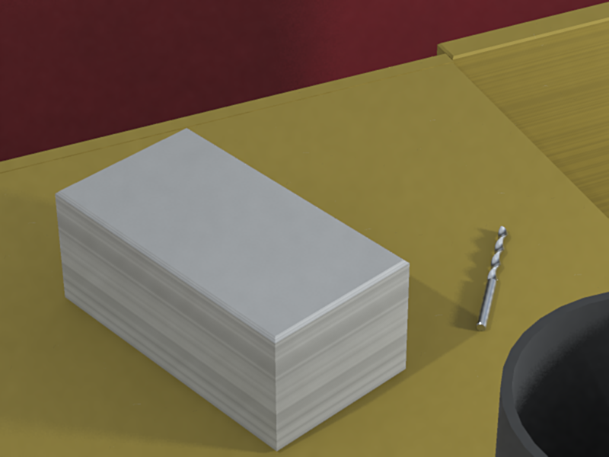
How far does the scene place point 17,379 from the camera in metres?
0.660

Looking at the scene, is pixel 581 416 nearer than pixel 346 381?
Yes

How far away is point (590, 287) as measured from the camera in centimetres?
70.1

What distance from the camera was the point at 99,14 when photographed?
1.300 m

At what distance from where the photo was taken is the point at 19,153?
133.0cm

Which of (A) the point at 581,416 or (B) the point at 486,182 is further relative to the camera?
(B) the point at 486,182

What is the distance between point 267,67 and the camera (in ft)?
4.572

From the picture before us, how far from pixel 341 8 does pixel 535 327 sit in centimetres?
89.2

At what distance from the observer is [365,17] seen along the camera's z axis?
4.634 ft

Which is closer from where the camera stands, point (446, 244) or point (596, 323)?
point (596, 323)

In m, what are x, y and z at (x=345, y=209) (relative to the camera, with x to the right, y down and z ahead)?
(0.016, -0.007, 0.741)

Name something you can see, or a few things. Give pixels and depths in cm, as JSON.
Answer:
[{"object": "block", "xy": [234, 285], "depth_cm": 62.3}]

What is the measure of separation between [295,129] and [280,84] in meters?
0.625

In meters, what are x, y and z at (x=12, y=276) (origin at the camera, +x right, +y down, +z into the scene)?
(-0.108, 0.018, 0.707)

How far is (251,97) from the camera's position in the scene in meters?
1.401

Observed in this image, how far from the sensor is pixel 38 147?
1335 millimetres

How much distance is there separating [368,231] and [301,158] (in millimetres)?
56

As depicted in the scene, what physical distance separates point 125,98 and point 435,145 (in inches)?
23.70
